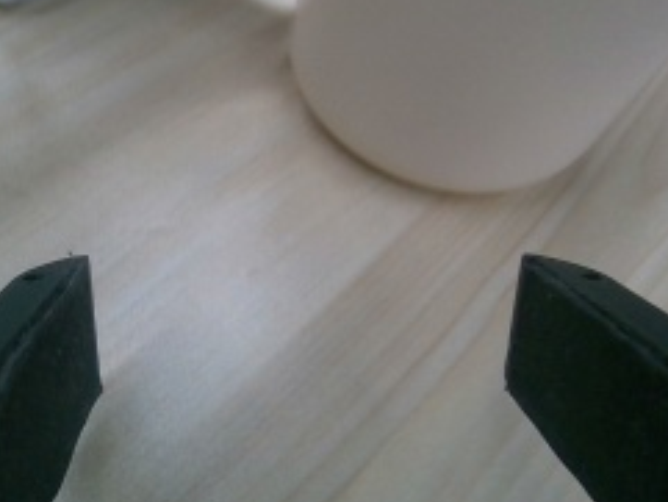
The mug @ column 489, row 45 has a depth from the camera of 5 inches.
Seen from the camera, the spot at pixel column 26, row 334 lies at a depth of 3 inches.
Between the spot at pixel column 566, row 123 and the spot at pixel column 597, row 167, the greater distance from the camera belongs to the spot at pixel column 597, row 167.
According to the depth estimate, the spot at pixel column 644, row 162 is 7 inches from the camera.
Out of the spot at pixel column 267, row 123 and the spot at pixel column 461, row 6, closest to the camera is the spot at pixel column 461, row 6.
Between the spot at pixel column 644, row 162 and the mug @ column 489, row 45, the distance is 3 inches.
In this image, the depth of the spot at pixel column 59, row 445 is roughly 3 inches.
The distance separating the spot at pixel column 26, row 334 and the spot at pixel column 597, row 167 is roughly 6 inches.
